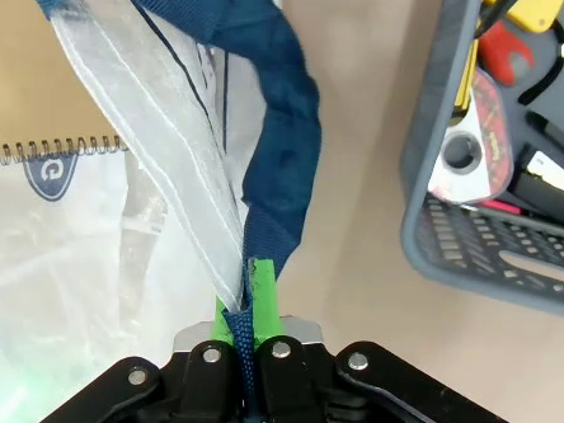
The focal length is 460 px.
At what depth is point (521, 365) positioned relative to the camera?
1.171 feet

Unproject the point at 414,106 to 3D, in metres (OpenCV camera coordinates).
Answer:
(0.096, -0.075, 0.316)

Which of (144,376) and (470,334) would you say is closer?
(144,376)

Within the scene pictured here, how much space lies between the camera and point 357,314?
0.363 meters

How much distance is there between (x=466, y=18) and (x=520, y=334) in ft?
0.929

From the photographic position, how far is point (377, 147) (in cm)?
32.8

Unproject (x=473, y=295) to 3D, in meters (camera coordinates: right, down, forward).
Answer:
(0.155, 0.068, 0.346)

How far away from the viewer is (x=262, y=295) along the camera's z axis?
5.04 inches

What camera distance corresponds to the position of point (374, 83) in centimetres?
31.6

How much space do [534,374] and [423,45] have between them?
0.988 ft

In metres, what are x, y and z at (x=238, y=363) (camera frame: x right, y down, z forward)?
(-0.011, 0.038, 0.110)

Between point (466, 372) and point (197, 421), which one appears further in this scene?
point (466, 372)

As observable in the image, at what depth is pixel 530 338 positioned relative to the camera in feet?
1.146

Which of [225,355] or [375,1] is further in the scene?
[375,1]

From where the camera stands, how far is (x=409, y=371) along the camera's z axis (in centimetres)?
9.8

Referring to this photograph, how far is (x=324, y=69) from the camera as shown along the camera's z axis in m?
0.318

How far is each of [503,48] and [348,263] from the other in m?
0.198

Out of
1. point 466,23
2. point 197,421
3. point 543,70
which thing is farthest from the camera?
point 543,70

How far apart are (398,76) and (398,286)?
16.0 centimetres

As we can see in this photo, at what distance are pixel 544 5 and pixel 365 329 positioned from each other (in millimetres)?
286

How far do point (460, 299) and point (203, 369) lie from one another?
0.983ft

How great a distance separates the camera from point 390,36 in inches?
12.03

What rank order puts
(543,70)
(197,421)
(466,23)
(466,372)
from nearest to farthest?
(197,421) → (466,23) → (543,70) → (466,372)
